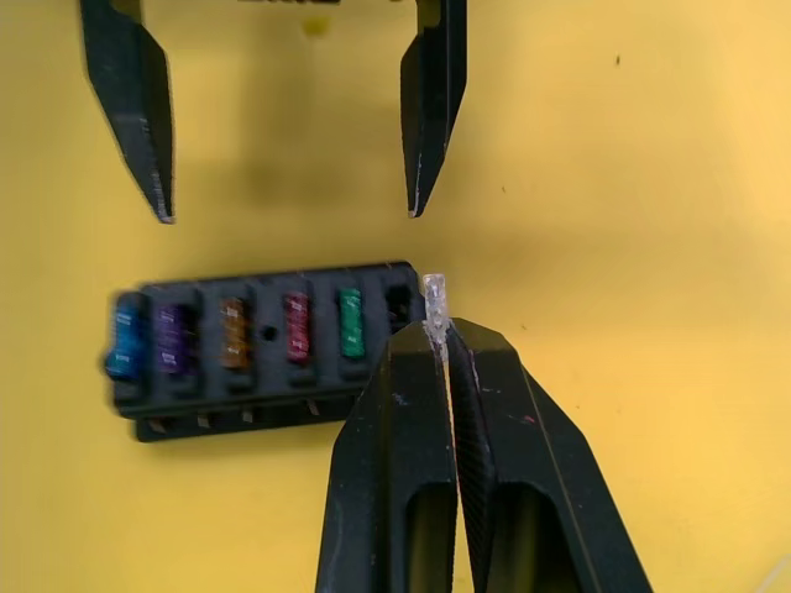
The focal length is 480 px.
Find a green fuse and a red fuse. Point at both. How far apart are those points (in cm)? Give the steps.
Green fuse: at (352, 345), depth ≈ 13.9 cm
Red fuse: at (298, 318), depth ≈ 14.0 cm
Difference across the image ≈ 1.8 cm
Depth difference = 14.0 − 13.9 = 0.1 cm
Distance = √(difference across the image² + depth difference²) = √(1.8² + 0.1²) = 1.8 cm
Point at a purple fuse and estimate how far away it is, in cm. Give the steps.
Location: (171, 328)
Edge pixels: (170, 305), (175, 374)
Span in the image = √((175 − 170)² + (374 − 305)²) = 69 px
Real span ≈ 2.0 cm
Distance from the camera = focal length × real span ÷ span in the image = 480 × 2.0 ÷ 69 = 13.9 cm
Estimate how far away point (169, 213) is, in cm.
13.3
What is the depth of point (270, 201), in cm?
17.2
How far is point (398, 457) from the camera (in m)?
0.061
